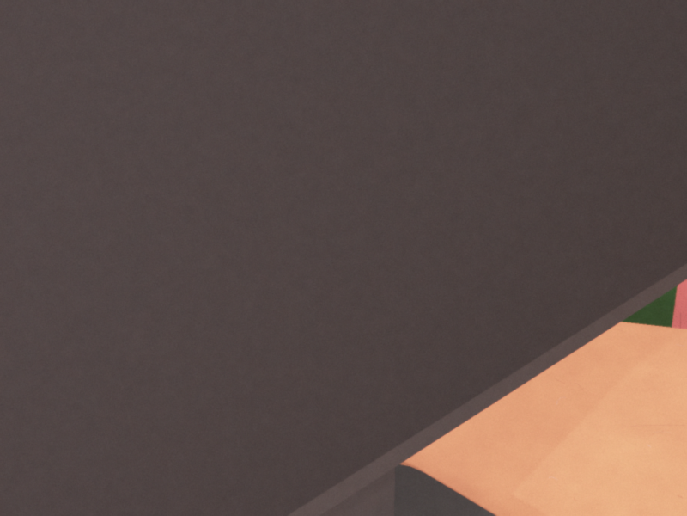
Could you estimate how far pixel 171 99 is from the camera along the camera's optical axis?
43.4 centimetres

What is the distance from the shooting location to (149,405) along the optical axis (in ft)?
1.561

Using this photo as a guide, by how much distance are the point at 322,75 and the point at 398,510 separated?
0.300m

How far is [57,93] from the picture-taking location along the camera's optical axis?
15.85 inches

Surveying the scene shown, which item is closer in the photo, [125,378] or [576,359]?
[125,378]

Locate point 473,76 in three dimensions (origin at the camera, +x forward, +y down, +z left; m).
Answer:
(0.540, -0.069, -0.049)

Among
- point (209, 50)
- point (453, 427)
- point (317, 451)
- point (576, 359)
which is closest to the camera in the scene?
point (209, 50)

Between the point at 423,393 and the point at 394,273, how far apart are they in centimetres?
6.9

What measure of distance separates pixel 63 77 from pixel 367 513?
0.281 metres

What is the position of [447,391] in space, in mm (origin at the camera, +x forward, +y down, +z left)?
(606, 57, -44)

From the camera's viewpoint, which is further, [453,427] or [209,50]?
[453,427]

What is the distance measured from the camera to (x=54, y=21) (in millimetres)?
393

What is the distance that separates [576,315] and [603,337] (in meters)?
0.211

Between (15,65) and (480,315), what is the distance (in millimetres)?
271

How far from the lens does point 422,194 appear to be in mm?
544

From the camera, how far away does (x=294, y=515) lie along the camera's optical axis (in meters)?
0.559

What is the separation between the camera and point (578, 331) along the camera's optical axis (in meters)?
0.670

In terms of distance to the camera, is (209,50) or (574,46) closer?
(209,50)

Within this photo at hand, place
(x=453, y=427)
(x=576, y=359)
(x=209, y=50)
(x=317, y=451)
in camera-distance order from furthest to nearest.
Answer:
(x=576, y=359) > (x=453, y=427) > (x=317, y=451) > (x=209, y=50)

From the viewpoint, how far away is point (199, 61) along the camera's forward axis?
1.434 feet

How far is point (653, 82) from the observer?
637mm

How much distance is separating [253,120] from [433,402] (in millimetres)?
186

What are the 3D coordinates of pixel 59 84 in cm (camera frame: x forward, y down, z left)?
(40.2, -4.9, 8.0)
